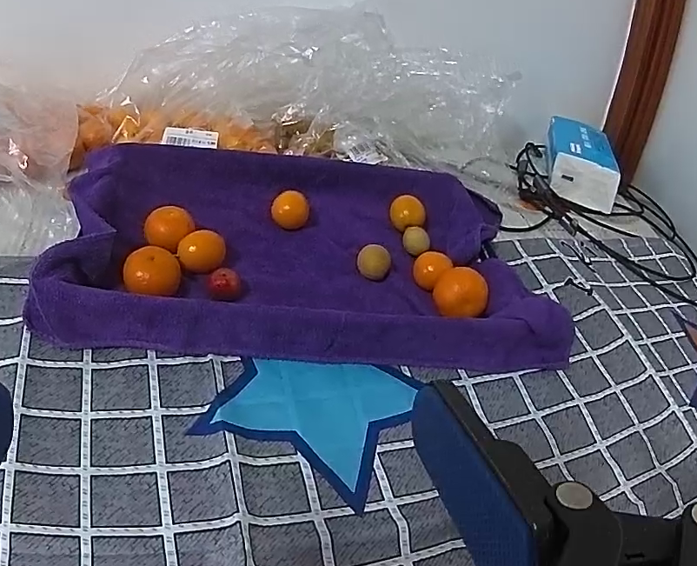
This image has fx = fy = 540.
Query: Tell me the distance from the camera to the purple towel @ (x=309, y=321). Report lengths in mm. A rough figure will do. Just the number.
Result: 337
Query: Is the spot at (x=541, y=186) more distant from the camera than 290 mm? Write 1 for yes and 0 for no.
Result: 1
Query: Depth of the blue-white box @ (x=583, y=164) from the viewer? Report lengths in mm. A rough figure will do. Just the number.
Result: 585
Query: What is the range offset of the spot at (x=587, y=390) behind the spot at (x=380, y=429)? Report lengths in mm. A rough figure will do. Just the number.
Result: 54
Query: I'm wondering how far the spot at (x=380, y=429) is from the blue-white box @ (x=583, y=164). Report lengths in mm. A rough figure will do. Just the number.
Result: 431
